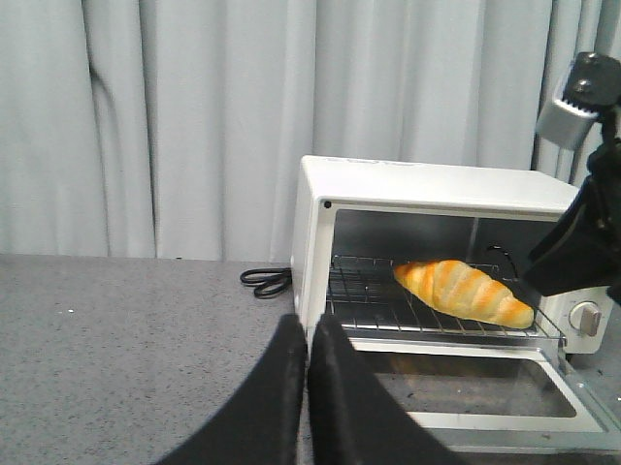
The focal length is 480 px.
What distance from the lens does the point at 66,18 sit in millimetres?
643

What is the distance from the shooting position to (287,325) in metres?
0.104

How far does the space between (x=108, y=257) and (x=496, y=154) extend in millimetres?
657

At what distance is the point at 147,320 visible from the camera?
1.974 ft

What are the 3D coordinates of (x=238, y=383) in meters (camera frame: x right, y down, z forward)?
(-0.076, 0.178, 0.503)

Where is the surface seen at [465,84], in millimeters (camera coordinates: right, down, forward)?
(241, -201, 752)

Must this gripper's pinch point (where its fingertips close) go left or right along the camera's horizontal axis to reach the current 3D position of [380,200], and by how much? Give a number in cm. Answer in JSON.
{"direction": "right", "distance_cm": 7.2}

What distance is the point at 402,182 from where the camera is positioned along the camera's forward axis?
21.98 inches

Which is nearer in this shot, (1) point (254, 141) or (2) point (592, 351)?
(2) point (592, 351)

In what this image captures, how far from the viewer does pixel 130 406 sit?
0.459 meters

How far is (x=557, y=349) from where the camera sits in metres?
0.549

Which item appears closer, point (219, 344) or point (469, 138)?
point (219, 344)

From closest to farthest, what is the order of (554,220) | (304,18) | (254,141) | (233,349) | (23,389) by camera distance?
(23,389) → (554,220) → (233,349) → (304,18) → (254,141)

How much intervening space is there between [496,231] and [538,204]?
0.178 metres

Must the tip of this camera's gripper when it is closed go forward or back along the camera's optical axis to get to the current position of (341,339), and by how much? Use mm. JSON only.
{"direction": "back", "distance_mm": 20}

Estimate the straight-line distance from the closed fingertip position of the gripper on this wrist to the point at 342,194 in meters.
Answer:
0.377

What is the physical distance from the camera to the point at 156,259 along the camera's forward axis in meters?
0.776

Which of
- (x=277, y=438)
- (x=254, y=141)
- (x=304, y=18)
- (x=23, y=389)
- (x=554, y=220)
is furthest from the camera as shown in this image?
(x=254, y=141)

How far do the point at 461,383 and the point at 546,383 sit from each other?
0.285 ft

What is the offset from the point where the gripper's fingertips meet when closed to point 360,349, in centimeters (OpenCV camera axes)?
(5.3, 11.3, 39.7)

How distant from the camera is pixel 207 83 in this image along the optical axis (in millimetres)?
706

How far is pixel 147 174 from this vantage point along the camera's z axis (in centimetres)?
73.7

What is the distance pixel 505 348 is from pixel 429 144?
0.362 meters

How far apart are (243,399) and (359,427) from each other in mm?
19

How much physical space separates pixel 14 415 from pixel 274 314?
11.98 inches

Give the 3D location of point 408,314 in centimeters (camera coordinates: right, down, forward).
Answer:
(12.0, 12.5, 59.3)

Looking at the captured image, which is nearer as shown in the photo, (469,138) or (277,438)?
(277,438)
